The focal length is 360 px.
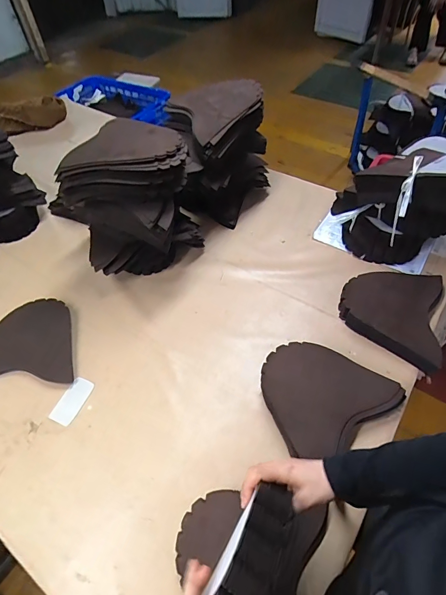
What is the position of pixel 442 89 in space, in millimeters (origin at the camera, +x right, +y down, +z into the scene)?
(1269, -1205, 2078)

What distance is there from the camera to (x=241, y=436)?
687 mm

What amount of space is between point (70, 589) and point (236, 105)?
1001mm

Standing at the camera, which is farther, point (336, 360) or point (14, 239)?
point (14, 239)

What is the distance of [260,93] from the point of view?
902 mm

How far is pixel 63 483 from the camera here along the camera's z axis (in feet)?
2.158

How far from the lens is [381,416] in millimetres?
690

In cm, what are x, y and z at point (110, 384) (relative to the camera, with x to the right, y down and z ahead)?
(-24.2, 18.7, 77.3)

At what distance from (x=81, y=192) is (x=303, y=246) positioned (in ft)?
1.906

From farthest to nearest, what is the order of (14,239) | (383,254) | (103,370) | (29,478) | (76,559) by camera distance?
(14,239) > (383,254) > (103,370) > (29,478) > (76,559)

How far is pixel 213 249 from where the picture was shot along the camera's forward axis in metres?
0.994

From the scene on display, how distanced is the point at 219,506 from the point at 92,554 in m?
0.218

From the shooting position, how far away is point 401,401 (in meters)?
0.699

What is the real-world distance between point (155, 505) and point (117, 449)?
0.416 ft

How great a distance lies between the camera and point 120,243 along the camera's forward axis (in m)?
0.868

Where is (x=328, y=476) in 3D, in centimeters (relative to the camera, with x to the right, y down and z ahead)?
(13.7, 23.3, 46.9)

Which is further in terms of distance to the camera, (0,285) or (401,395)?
(0,285)

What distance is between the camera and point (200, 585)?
40.7 cm

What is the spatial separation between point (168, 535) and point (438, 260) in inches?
34.54

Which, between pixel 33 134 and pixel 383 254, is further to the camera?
pixel 33 134

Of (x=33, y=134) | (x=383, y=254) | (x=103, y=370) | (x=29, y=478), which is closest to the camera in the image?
(x=29, y=478)

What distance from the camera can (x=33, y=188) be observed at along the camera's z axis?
102.1cm

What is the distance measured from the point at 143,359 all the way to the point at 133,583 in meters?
0.393
